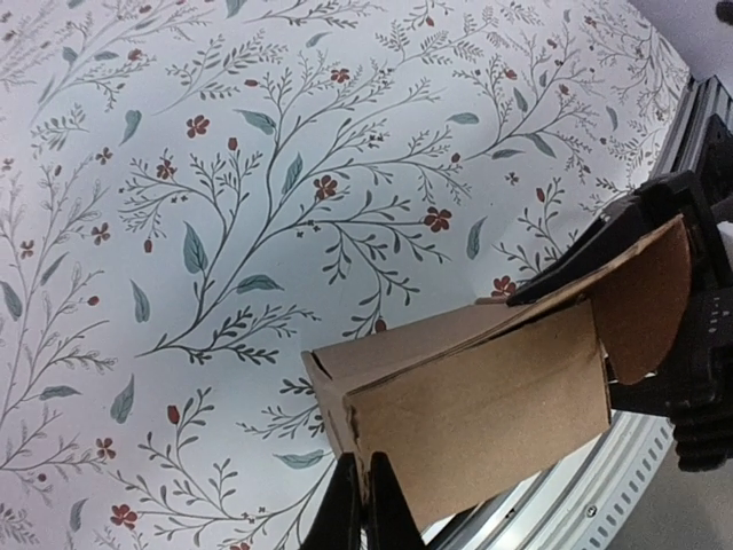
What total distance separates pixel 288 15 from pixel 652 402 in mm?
341

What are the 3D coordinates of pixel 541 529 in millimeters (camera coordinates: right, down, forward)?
(128, 187, 218)

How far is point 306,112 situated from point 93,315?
188 millimetres

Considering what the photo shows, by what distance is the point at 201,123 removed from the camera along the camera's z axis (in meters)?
0.230

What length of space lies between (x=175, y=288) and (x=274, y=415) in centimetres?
9.3

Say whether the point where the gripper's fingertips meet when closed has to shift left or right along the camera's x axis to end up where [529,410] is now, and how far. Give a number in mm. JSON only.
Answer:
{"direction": "right", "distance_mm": 59}

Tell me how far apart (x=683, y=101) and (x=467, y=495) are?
0.507 metres

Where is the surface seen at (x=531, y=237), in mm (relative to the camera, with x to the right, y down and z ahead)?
(118, -22, 255)

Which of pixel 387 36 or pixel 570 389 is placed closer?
pixel 570 389

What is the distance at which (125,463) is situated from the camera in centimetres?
18.5

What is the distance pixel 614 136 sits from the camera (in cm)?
29.2

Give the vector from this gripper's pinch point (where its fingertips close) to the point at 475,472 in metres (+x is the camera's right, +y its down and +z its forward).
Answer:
(0.039, 0.018, 0.026)

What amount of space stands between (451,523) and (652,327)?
0.195 m

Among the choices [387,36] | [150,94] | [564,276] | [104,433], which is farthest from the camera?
[387,36]

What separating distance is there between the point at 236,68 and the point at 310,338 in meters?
0.192

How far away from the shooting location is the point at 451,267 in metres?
0.241

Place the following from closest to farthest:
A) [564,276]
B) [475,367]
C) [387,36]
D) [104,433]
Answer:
[475,367] < [564,276] < [104,433] < [387,36]

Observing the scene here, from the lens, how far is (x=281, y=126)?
0.238m

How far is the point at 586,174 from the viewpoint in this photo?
276 millimetres

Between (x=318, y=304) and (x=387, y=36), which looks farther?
(x=387, y=36)

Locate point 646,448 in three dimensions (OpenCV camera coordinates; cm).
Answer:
(23.6, 14.9, 24.2)

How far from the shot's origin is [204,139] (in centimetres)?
22.8

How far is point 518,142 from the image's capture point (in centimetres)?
26.8

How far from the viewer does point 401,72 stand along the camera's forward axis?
0.262m

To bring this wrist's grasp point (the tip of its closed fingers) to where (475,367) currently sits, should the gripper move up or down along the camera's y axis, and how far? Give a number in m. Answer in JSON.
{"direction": "up", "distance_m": 0.021}

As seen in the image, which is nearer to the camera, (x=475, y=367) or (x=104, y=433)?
(x=475, y=367)

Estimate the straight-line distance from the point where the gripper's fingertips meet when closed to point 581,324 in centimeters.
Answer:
9.6
